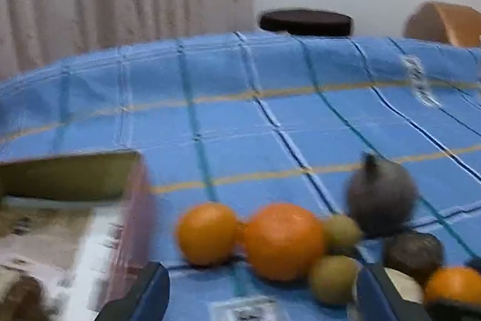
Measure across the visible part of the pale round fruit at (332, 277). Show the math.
Real size ≈ 2.7 cm
Edge pixels: (324, 304), (339, 255)
Apparent size = √((339 - 324)² + (304 - 255)²) = 51 px
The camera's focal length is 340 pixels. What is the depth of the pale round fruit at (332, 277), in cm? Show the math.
Depth = focal length × real size / apparent size = 340 × 2.7 / 51 = 18.0 cm
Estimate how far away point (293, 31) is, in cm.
197.2
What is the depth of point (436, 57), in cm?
44.9
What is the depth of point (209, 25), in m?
2.004
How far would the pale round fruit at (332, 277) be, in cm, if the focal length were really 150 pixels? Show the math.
Depth = focal length × real size / apparent size = 150 × 2.7 / 51 = 7.9 cm
